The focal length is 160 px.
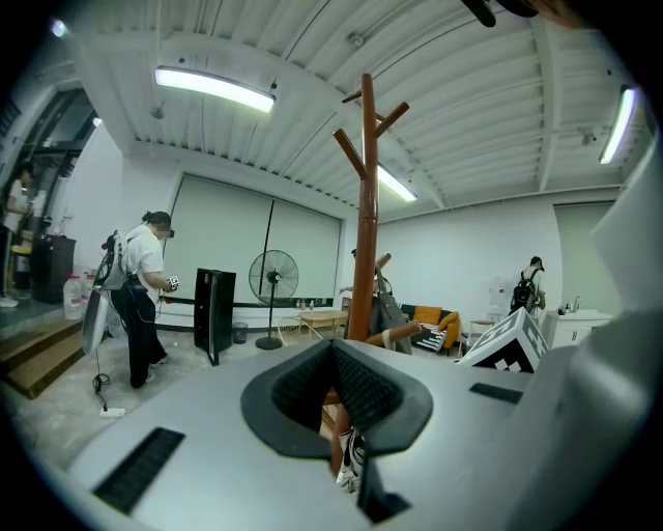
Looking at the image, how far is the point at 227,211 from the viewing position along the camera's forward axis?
114.53 inches

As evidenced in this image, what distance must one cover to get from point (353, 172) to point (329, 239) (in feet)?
6.609

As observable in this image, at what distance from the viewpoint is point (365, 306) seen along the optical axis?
0.267 meters

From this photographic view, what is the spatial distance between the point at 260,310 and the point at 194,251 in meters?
1.879

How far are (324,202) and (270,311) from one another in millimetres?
3062

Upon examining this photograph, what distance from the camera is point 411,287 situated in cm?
413.3

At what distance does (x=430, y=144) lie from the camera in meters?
1.858

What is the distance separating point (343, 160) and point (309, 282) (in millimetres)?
3003

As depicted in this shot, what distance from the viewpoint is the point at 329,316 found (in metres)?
3.063

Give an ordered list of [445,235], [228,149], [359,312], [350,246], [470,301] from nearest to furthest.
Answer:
[359,312], [228,149], [470,301], [445,235], [350,246]

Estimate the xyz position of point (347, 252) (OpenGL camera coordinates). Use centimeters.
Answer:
(46.3, 39.1, -465.8)

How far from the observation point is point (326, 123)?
1.788 m

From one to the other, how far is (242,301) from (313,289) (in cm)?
182.6

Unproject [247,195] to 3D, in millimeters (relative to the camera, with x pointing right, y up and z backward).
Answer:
(-1928, 1592, -3132)

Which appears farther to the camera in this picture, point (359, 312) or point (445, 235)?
point (445, 235)

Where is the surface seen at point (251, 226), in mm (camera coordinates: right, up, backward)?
(-1807, 872, -3225)

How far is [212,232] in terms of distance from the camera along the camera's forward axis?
2.760m

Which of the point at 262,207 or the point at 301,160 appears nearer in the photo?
the point at 301,160

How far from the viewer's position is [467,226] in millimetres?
3110

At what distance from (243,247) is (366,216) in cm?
350.6

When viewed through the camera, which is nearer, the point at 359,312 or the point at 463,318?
the point at 359,312

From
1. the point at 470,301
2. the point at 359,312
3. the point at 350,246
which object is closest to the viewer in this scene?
the point at 359,312

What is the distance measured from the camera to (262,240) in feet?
11.094
